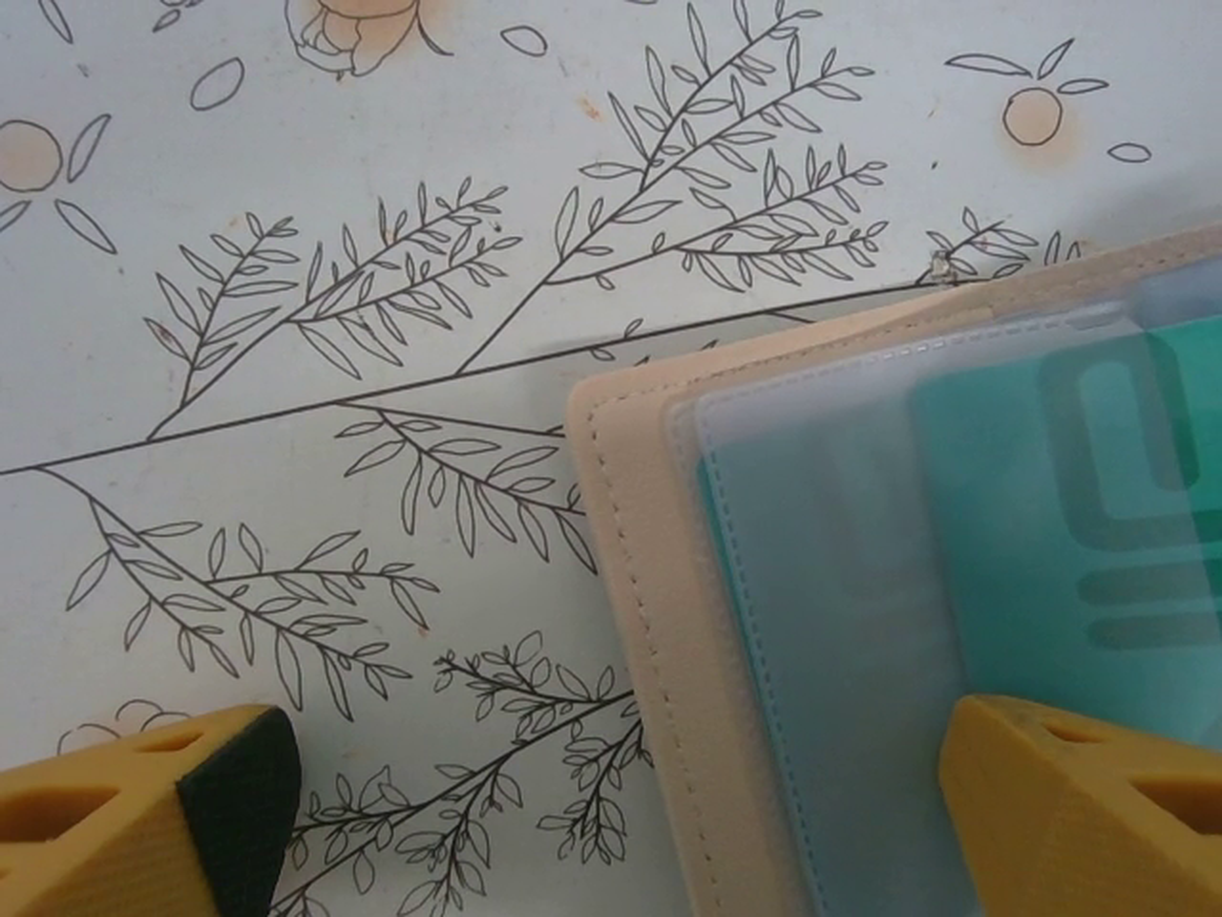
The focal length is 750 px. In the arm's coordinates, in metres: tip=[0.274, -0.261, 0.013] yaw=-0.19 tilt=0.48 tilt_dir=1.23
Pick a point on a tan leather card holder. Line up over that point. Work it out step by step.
Tan leather card holder: at (621, 554)
Where the gripper would land: (615, 724)
Offset right in the image ≈ 0.002 m
Offset up in the image ≈ 0.022 m
Image right, in the arm's axes = (cos(yaw), sin(yaw)) = (cos(-0.19), sin(-0.19)) = (0.982, -0.189)
Image up, in the arm's axes = (-sin(yaw), cos(yaw)) = (0.189, 0.982)
Move = offset right * image right + offset up * image up = 0.002 * (0.982, -0.189) + 0.022 * (0.189, 0.982) = (0.006, 0.021) m
Goal = tip + move = (0.274, -0.261) + (0.006, 0.021) = (0.280, -0.240) m
Length of the move = sqrt(0.006^2 + 0.021^2) = 0.022 m
Lined up to begin with (within 0.02 m)? 0.022 >= 0.02, so no
